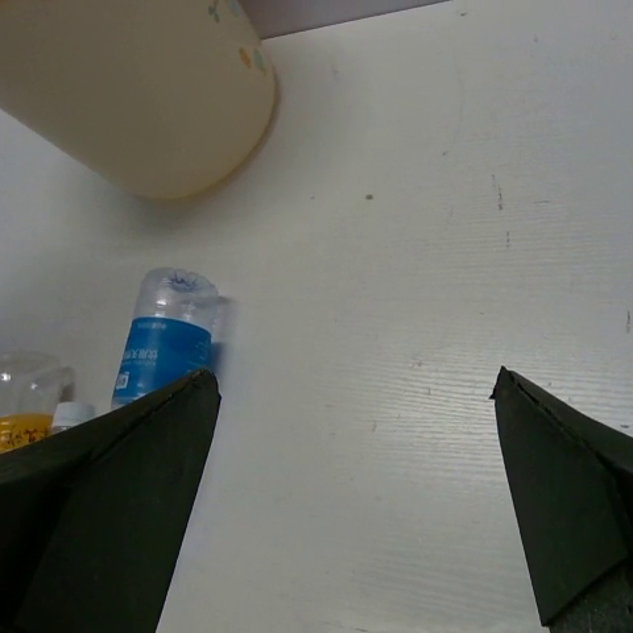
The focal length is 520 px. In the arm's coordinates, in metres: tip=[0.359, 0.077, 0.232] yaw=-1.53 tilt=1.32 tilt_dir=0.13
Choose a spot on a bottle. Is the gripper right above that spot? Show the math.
Bottle: pixel (170, 336)
Spot straight below the gripper: (479, 479)
Gap right in the picture ≈ -0.220 m
Gap up in the picture ≈ 0.107 m
Picture right, in the arm's axes = (cos(yaw), sin(yaw)) = (cos(-1.53), sin(-1.53)) = (0.041, -0.999)
Picture up, in the arm's axes = (-sin(yaw), cos(yaw)) = (0.999, 0.041)
Move = gap right × picture right + gap up × picture up = -0.220 × (0.041, -0.999) + 0.107 × (0.999, 0.041) = (0.098, 0.224) m
Target = tip + move = (0.359, 0.077) + (0.098, 0.224) = (0.457, 0.301) m
Length of the move = √(0.098² + 0.224²) = 0.244 m
Lined up (within 0.02 m)? 0.244 ≥ 0.02, so no
